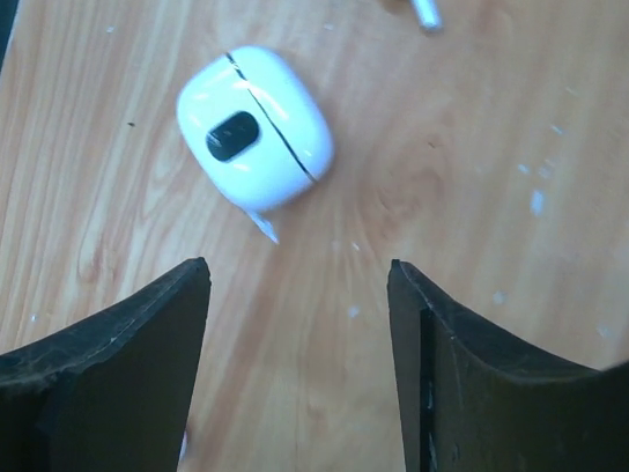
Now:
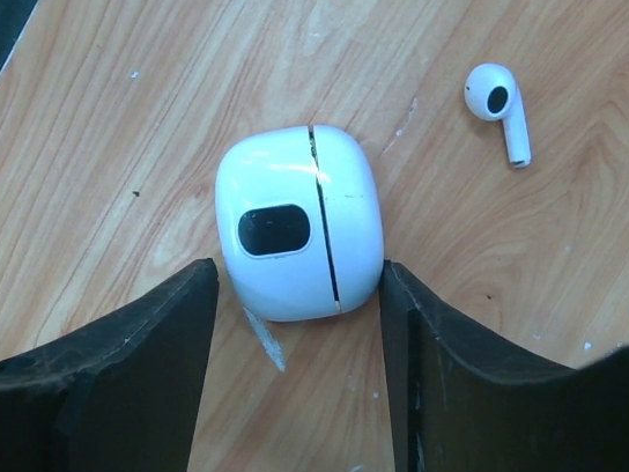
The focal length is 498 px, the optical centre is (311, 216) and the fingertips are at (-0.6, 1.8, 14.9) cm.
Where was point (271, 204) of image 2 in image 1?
[223, 118]
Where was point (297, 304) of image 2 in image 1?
[275, 189]
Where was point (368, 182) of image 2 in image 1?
[295, 79]
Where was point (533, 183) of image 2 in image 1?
[447, 42]
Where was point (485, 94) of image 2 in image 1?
out of view
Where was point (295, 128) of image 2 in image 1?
[232, 52]
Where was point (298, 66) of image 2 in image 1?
out of view
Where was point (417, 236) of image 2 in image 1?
[363, 106]
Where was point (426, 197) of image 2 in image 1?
[361, 73]
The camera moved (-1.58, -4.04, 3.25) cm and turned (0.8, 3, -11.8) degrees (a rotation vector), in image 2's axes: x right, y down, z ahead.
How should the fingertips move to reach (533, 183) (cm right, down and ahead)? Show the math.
Same point in image 1: (447, 42)
Lens distortion: small
Corrected for the turn = (447, 42) rotated by (-0.8, -3, 11.8) degrees = (450, 80)
Parallax in y = 80 - 183 = -103 px
Pixels from centre = 80 - 216 = -136 px
Depth = (focal length * move down - pixels from centre * move ahead) / parallax = (498 * (-4.04) - (-136) * 3.25) / (-103) = (-2011.92 - (-442)) / (-103) = -1569.92 / (-103) = 15.2 cm
Right of the camera = (x - centre x) * depth / focal length = (533 - 311) * 15.2 / 498 = 6.8 cm
Down from the camera = (y - centre y) * depth / focal length = (183 - 216) * 15.2 / 498 = -1.0 cm
From the fingertips = (right, down, depth) - fingertips = (6.8, -1.0, 15.2) - (-0.6, 1.8, 14.9) = (7.4, -2.8, 0.3) cm
Between the fingers? no
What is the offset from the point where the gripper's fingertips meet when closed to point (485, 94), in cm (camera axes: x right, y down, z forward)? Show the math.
Same point in image 1: out of view, so can't triangulate
Depth by eye: about 13.6 cm
Right of the camera = (x - centre x) * depth / focal length = (485 - 311) * 13.6 / 498 = 4.8 cm
Down from the camera = (y - centre y) * depth / focal length = (94 - 216) * 13.6 / 498 = -3.3 cm
From the fingertips = (right, down, depth) - fingertips = (4.8, -3.3, 13.6) - (-0.6, 1.8, 14.9) = (5.4, -5.1, -1.3) cm
Between the fingers? no
